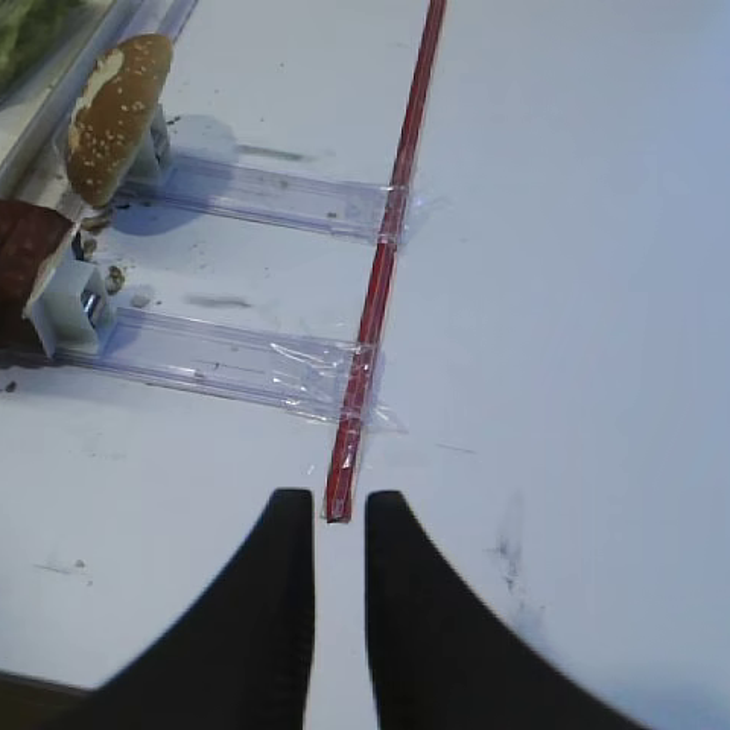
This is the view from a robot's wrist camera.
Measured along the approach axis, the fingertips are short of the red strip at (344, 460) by 6.9 in.
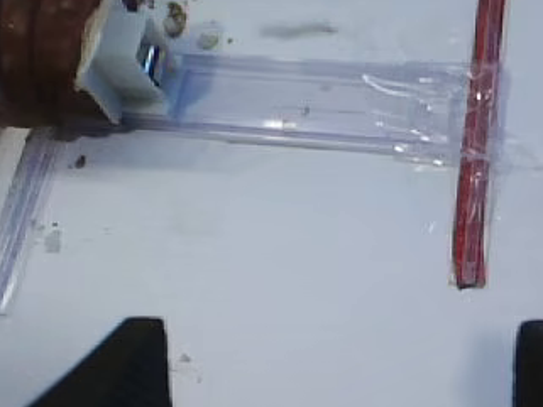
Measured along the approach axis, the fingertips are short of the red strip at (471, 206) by 6.4 in.
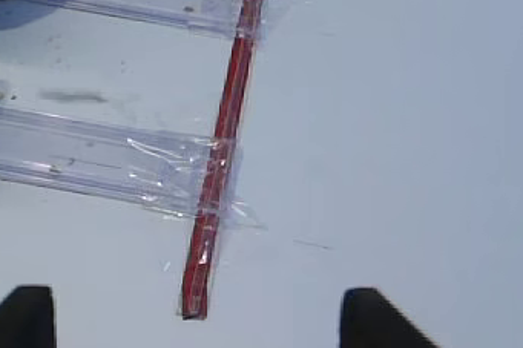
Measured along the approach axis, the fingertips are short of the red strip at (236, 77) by 10.1 in.
